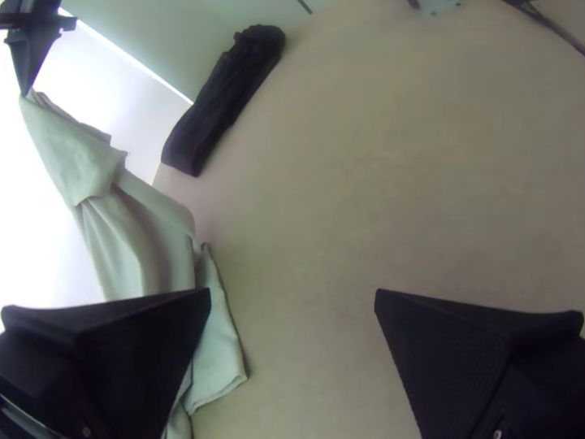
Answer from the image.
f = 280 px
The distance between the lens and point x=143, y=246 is 250 millimeters.
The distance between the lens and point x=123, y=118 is 728 millimeters.
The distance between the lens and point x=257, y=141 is 356 millimeters.
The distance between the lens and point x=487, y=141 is 158 millimeters.
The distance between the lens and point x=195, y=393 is 225 millimeters.
